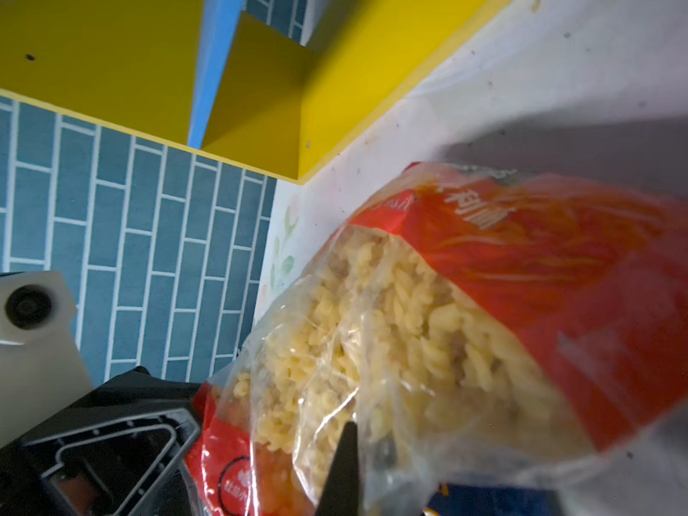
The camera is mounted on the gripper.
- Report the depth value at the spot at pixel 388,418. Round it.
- It's roughly 0.08 metres from the lens.
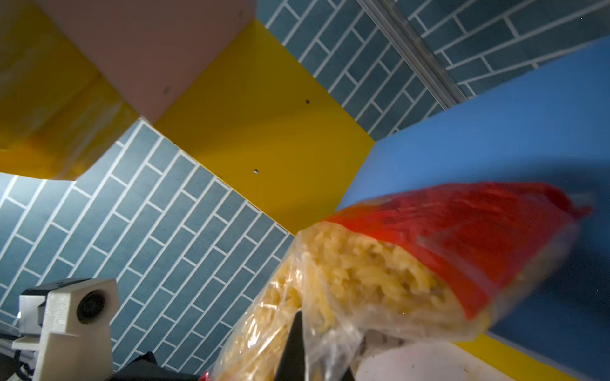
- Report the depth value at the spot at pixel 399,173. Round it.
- It's roughly 0.25 metres from the lens.
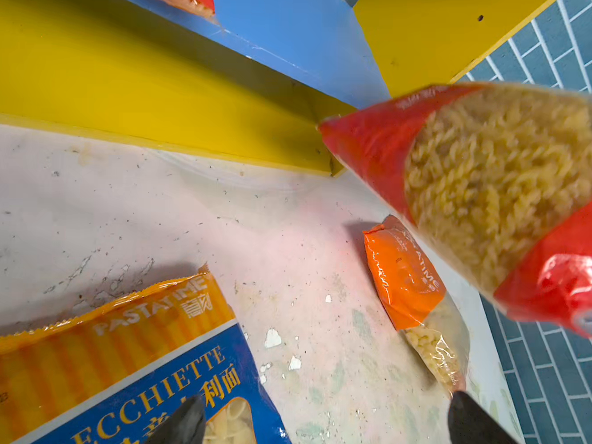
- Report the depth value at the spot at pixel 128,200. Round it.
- It's roughly 0.28 metres from the lens.
